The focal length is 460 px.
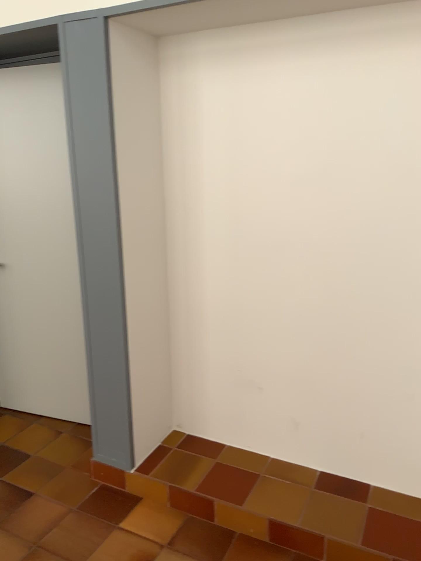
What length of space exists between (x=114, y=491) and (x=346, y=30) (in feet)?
7.56

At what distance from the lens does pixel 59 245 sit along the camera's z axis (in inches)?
104

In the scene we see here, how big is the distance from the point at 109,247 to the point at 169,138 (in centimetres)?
62

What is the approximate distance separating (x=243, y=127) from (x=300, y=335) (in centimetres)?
99

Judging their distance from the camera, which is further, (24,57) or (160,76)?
(24,57)

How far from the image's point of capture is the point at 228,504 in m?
2.06

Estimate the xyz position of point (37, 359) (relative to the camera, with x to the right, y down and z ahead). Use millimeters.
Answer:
(-1074, 530, 2895)

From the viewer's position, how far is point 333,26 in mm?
1822

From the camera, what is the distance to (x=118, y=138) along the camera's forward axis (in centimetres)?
204

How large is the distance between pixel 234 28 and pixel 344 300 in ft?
4.15

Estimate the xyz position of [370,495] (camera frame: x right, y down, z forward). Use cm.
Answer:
(73, 100, 210)

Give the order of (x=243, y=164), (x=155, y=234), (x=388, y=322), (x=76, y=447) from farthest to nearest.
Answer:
1. (x=76, y=447)
2. (x=155, y=234)
3. (x=243, y=164)
4. (x=388, y=322)

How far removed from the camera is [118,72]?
1.98 m

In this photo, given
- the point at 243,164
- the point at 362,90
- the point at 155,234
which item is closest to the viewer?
the point at 362,90

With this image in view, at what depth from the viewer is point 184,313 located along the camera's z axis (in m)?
2.42

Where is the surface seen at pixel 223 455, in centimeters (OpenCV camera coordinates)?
(7, 94, 240)

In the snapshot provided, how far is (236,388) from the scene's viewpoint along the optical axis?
239 centimetres

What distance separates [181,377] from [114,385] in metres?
0.42

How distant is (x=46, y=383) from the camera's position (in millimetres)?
2918

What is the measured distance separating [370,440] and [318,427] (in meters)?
0.24

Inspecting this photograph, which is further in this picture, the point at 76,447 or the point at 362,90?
the point at 76,447

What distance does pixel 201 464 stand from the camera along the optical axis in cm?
234

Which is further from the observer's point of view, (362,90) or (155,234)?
(155,234)
